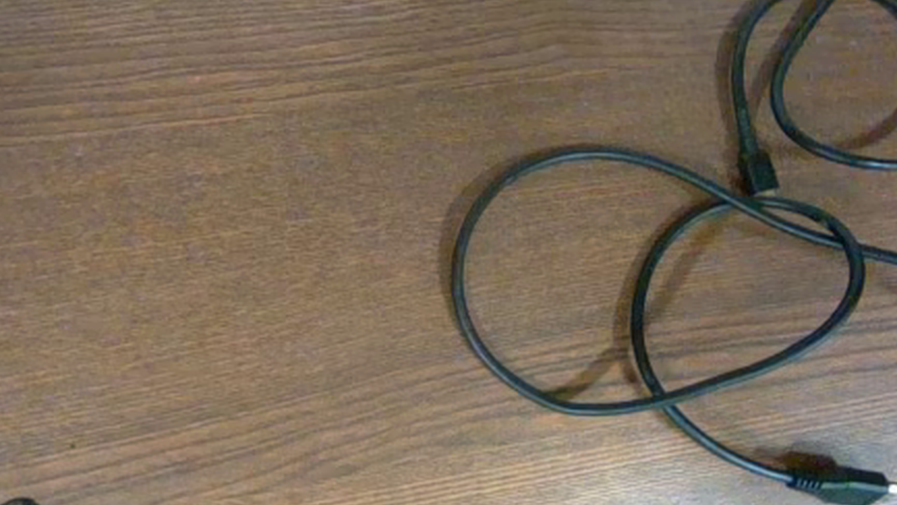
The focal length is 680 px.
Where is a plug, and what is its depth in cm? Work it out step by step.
Pixel: (848, 487)
Endpoints: (792, 469), (883, 496)
Size in pixels = sqrt((883 - 792)^2 + (496 - 469)^2) = 95 px
Real size: about 4.4 cm
Distance from the camera = focal length * real size / size in pixels = 680 * 4.4 / 95 = 31.5 cm
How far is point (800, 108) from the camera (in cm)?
34.8
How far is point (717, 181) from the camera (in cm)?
33.8
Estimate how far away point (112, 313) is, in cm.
30.1
